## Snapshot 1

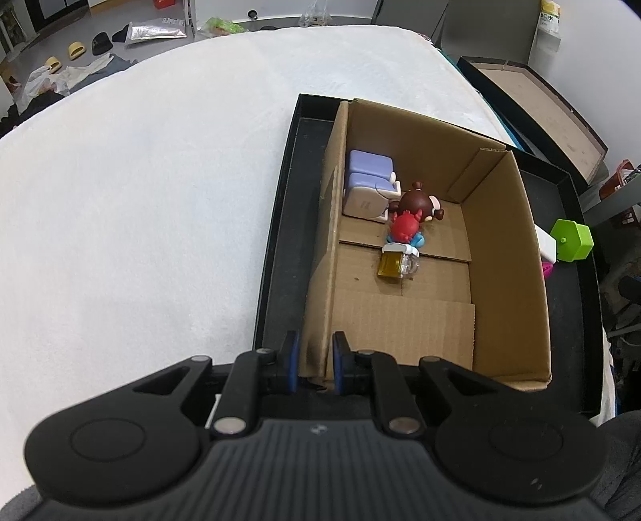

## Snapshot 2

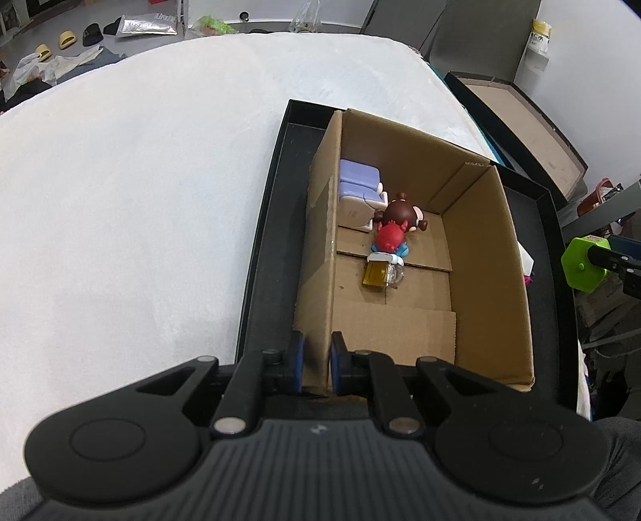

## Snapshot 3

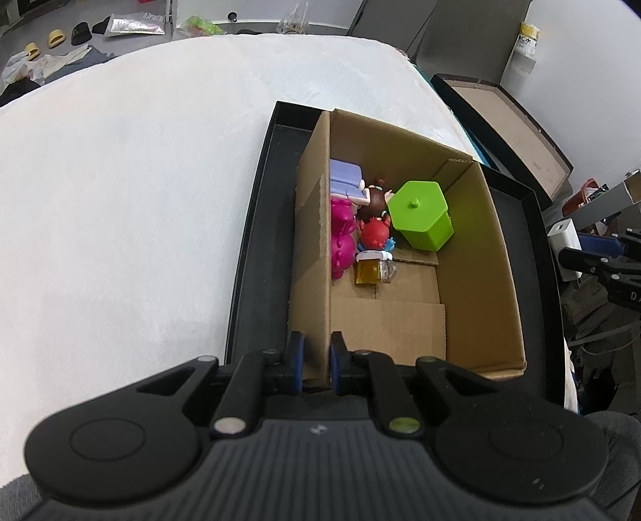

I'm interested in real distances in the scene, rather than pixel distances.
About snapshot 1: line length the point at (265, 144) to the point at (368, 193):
14.0cm
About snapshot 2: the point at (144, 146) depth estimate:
27.6cm
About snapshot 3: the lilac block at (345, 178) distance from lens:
25.8cm
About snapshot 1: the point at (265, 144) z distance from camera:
30.6cm
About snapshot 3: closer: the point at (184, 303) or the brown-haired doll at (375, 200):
the point at (184, 303)
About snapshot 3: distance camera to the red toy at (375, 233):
26.0cm
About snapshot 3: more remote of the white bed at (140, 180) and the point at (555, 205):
the point at (555, 205)
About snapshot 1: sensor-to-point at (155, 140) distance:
29.2cm
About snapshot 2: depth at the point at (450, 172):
25.3cm
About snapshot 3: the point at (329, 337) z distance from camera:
14.1cm
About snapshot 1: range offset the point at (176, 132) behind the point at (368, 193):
5.8cm
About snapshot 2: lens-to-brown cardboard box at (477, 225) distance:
25.4cm
